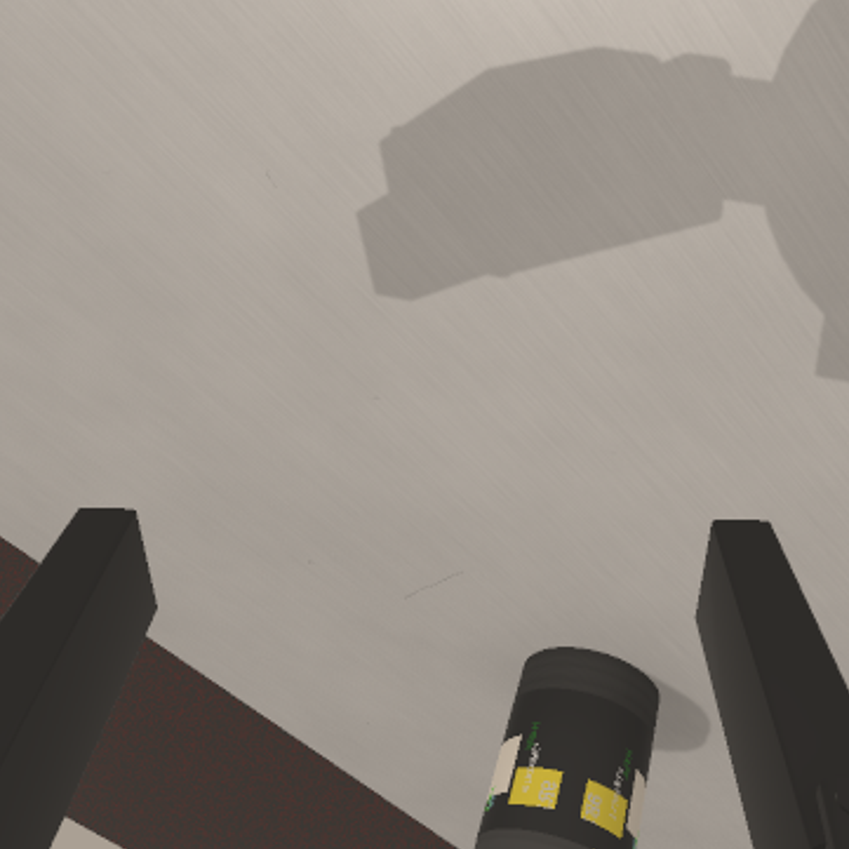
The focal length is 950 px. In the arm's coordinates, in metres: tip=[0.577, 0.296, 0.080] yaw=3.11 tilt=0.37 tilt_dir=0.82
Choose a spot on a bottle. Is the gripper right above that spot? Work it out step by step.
Bottle: pixel (563, 817)
Where the gripper would land: (531, 283)
Error right in the image ≈ 0.029 m
Error up in the image ≈ -0.143 m
Image right, in the arm's axes = (cos(yaw), sin(yaw)) = (cos(3.11), sin(3.11)) = (-1.000, 0.032)
Image up, in the arm's axes = (-sin(yaw), cos(yaw)) = (-0.032, -1.000)
Move = error right * image right + error up * image up = 0.029 * (-1.000, 0.032) + (-0.143) * (-0.032, -1.000) = (-0.024, 0.144) m
Target = tip + move = (0.577, 0.296) + (-0.024, 0.144) = (0.553, 0.440) m
Length of the move = sqrt((-0.024)^2 + 0.144^2) = 0.146 m
Lined up (within 0.02 m)? 0.146 >= 0.02, so no
